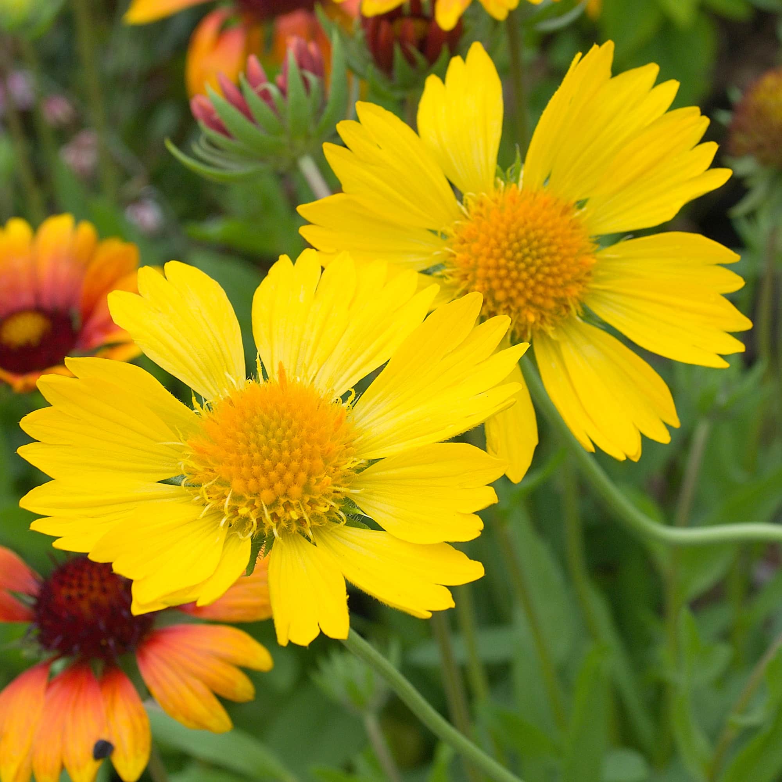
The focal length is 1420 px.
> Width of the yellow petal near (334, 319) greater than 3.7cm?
Nope
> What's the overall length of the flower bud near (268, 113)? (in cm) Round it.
3cm
